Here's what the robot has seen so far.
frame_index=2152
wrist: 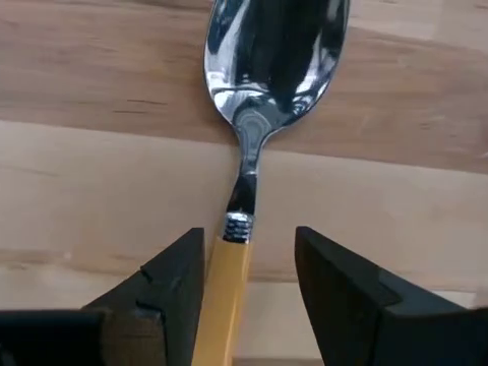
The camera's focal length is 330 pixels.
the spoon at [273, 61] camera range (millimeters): 107
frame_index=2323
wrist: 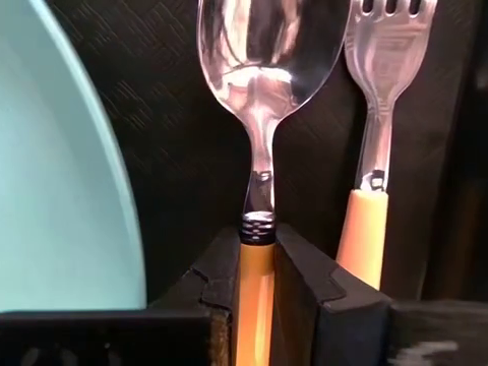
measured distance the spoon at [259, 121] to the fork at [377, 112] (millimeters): 34
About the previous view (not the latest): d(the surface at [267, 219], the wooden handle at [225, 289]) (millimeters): 31
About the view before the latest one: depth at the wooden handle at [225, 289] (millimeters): 123
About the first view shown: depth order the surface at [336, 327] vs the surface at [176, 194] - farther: surface at [176, 194]
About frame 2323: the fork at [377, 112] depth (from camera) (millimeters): 98
